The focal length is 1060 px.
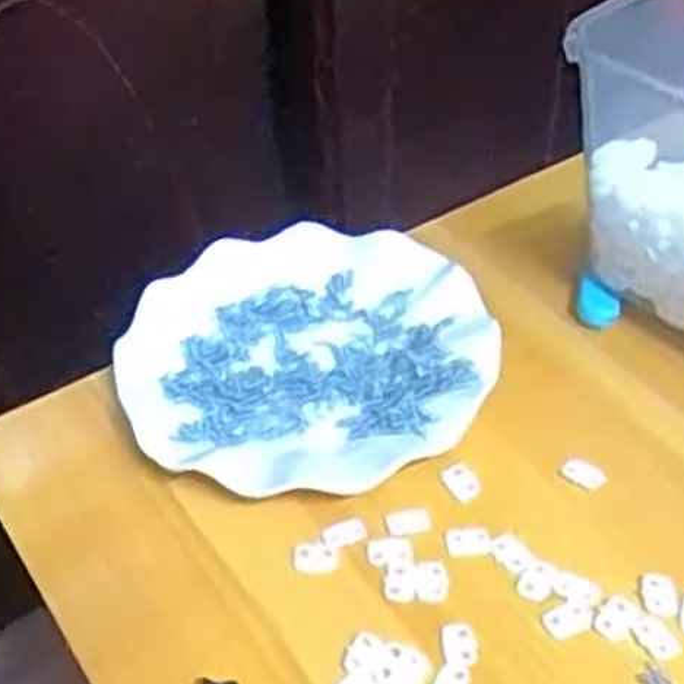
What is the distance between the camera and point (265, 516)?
0.47 metres

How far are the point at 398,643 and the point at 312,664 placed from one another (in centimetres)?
3.6

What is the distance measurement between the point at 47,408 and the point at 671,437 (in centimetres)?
30.2

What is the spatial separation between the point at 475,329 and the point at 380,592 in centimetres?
15.2

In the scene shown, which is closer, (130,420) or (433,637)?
(433,637)

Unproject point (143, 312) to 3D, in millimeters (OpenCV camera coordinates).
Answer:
(-102, -15, 547)

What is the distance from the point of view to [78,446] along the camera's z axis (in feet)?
1.63

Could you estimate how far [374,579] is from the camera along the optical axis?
449 millimetres

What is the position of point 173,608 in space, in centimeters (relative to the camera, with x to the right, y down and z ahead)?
(-7.1, 11.2, 43.3)

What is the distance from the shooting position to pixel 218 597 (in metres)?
0.44

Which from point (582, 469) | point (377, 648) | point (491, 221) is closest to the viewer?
point (377, 648)

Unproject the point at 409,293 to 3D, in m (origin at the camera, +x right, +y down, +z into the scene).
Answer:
(0.035, -0.025, 0.562)

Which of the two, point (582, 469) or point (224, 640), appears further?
point (582, 469)

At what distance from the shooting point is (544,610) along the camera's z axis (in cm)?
43.2

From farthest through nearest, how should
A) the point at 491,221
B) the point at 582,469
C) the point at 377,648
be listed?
the point at 491,221
the point at 582,469
the point at 377,648

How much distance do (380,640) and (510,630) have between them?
0.05 m

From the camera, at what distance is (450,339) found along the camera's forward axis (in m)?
0.53

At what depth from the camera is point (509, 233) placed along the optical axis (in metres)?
0.62

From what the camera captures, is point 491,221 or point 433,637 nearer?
point 433,637

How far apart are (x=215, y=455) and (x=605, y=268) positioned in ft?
0.72

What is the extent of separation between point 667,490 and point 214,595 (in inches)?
8.16

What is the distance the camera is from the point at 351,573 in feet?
1.48

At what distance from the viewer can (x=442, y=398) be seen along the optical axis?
50.3 cm
